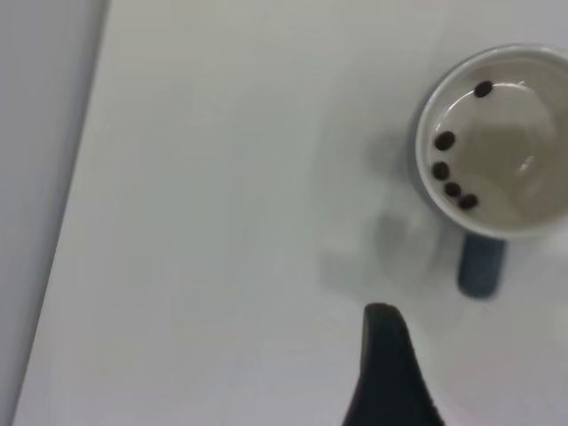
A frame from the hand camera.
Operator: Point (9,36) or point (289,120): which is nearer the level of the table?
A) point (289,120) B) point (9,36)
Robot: A) point (289,120)
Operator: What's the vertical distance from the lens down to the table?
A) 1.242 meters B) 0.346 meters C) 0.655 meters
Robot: B) 0.346 meters
